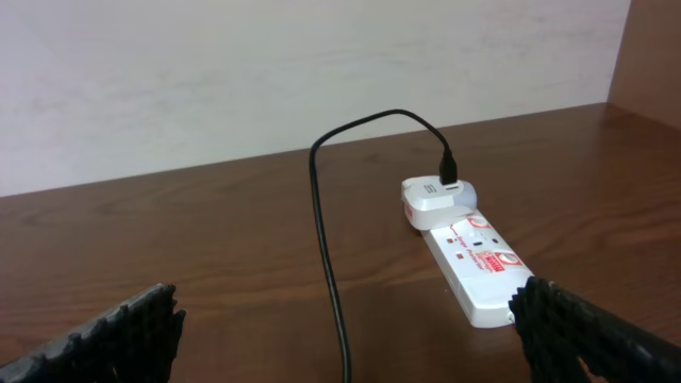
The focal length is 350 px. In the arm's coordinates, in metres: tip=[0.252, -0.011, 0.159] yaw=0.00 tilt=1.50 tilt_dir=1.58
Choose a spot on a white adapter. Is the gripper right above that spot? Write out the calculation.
White adapter: pixel (485, 271)
Spot straight below the gripper: below the picture
Gap right in the picture ≈ 0.108 m
Gap up in the picture ≈ 0.159 m
Picture right, in the arm's axes = (cos(yaw), sin(yaw)) = (cos(0.00), sin(0.00)) = (1.000, 0.000)
Picture up, in the arm's axes = (-sin(yaw), cos(yaw)) = (0.000, 1.000)
Move = gap right * picture right + gap up * picture up = 0.108 * (1.000, 0.000) + 0.159 * (0.000, 1.000) = (0.108, 0.159) m
Goal = tip + move = (0.252, -0.011) + (0.108, 0.159) = (0.360, 0.148) m
Distance to move = sqrt(0.108^2 + 0.159^2) = 0.192 m
Lined up (within 0.02 m)? 0.192 >= 0.02, so no
